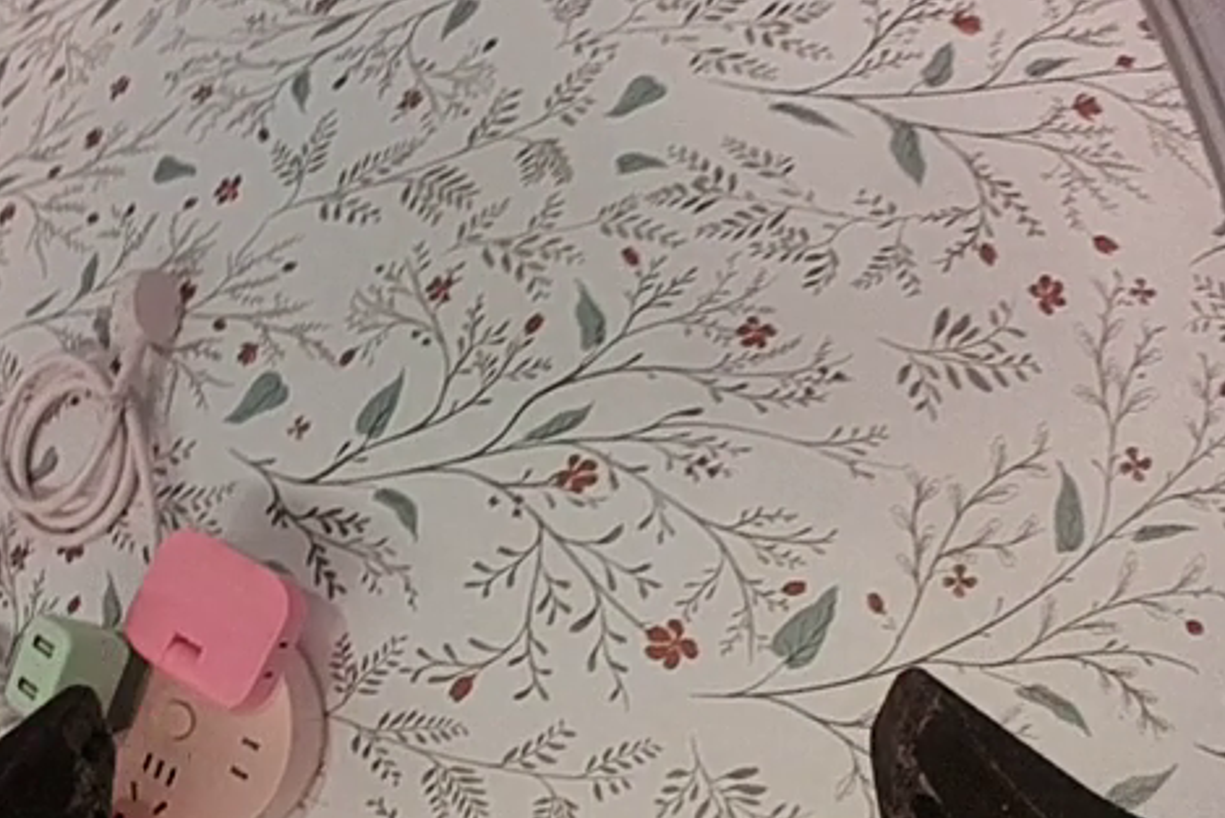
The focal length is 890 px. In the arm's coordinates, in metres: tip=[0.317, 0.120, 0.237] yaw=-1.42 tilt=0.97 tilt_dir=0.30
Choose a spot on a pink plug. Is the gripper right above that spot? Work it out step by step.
Pink plug: pixel (215, 618)
Going straight down, the gripper lands at: (632, 740)
Gap right in the image ≈ -0.144 m
Gap up in the image ≈ 0.045 m
Image right, in the arm's axes = (cos(yaw), sin(yaw)) = (cos(-1.42), sin(-1.42)) = (0.150, -0.989)
Image up, in the arm's axes = (-sin(yaw), cos(yaw)) = (0.989, 0.150)
Move = gap right × image right + gap up × image up = -0.144 × (0.150, -0.989) + 0.045 × (0.989, 0.150) = (0.023, 0.149) m
Goal = tip + move = (0.317, 0.120) + (0.023, 0.149) = (0.340, 0.269) m
Length of the move = √(0.023² + 0.149²) = 0.151 m
Lined up (within 0.02 m)? 0.151 ≥ 0.02, so no
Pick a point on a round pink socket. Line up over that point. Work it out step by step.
Round pink socket: pixel (205, 761)
Going straight down, the gripper lands at: (632, 740)
Gap right in the image ≈ -0.157 m
Gap up in the image ≈ -0.009 m
Image right, in the arm's axes = (cos(yaw), sin(yaw)) = (cos(-1.42), sin(-1.42)) = (0.150, -0.989)
Image up, in the arm's axes = (-sin(yaw), cos(yaw)) = (0.989, 0.150)
Move = gap right × image right + gap up × image up = -0.157 × (0.150, -0.989) + (-0.009) × (0.989, 0.150) = (-0.032, 0.154) m
Goal = tip + move = (0.317, 0.120) + (-0.032, 0.154) = (0.285, 0.274) m
Length of the move = √((-0.032)² + 0.154²) = 0.157 m
Already lined up (within 0.02 m)? 0.157 ≥ 0.02, so no
